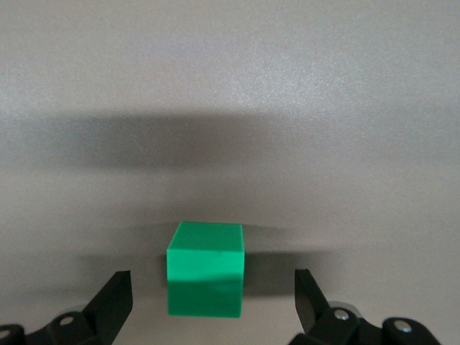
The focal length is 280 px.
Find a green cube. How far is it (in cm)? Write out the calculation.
Location: (206, 269)
Edge pixels: (203, 316), (206, 222)
Size in the image = √((206 - 203)² + (316 - 222)²) = 94 px
True size ≈ 4.5 cm
Distance from the camera = focal length × true size / size in the image = 280 × 4.5 / 94 = 13.4 cm
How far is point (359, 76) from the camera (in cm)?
13.8
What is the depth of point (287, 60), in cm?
13.6
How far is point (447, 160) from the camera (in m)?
0.146
